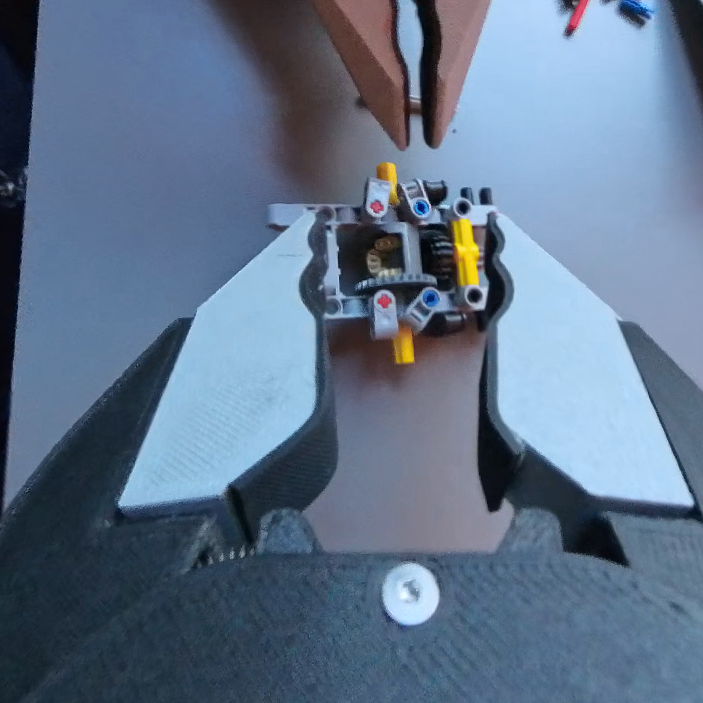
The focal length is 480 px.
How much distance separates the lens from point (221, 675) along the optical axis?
5.2cm

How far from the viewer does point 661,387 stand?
76mm

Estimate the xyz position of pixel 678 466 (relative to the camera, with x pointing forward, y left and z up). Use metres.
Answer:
(0.066, -0.046, -0.015)

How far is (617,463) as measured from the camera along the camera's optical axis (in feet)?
0.221

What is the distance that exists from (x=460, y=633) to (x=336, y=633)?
12mm

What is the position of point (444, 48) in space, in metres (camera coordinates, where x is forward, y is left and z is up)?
(0.126, -0.027, 0.090)

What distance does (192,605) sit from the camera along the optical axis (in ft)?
0.186

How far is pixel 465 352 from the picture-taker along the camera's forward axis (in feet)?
0.600

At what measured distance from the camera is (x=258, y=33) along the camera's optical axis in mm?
184

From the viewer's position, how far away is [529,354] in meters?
0.084

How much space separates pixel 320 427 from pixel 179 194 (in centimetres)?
14.0

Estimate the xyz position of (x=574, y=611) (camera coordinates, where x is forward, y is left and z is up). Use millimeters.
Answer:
(52, -23, -25)

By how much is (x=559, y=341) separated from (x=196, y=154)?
0.516 ft

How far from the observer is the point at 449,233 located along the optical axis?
0.166 m

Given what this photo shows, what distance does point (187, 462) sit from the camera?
7.4cm
